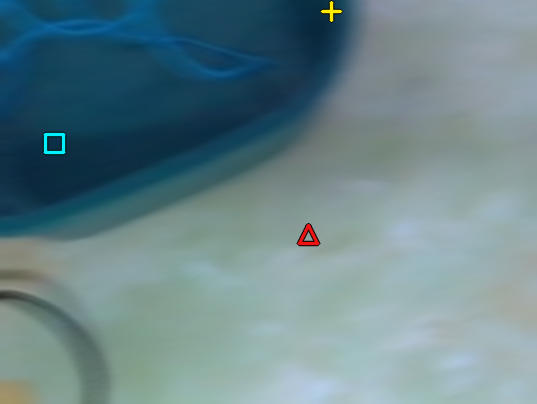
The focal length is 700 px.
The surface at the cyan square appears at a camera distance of 0.291 meters.
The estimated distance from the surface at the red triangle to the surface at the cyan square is 0.108 meters.
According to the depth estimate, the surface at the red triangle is 0.277 meters from the camera.
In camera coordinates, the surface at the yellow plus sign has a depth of 0.244 meters.
